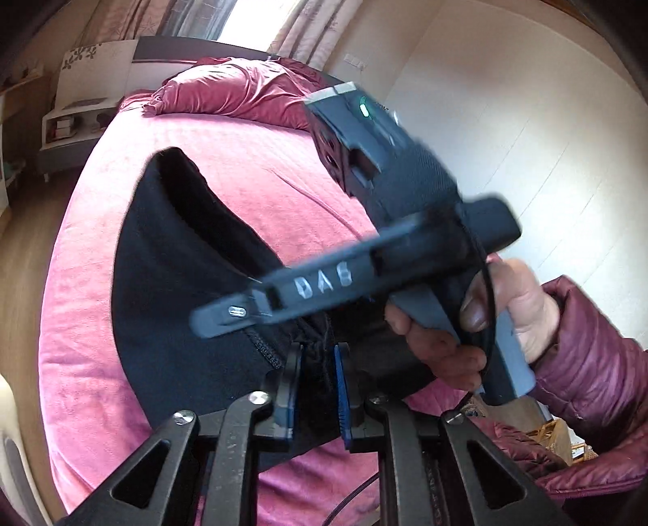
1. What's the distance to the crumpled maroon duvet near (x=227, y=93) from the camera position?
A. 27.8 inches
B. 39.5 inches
A
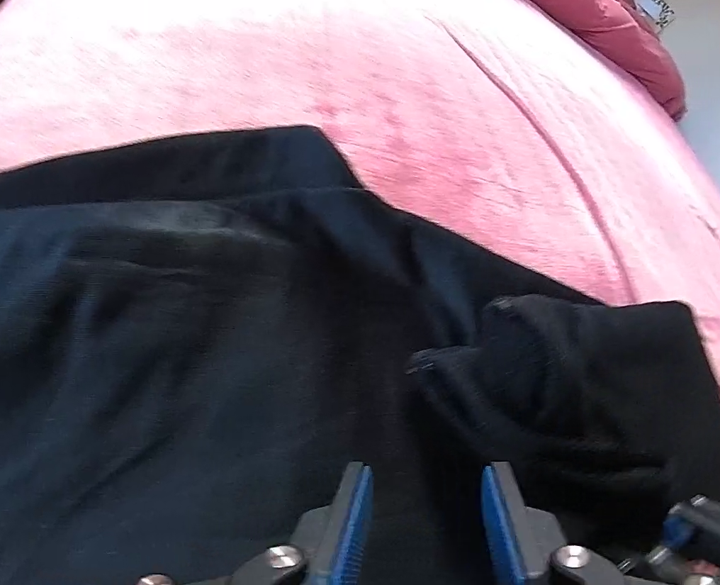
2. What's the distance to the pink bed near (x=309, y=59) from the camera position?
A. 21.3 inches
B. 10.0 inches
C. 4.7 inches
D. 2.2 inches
B
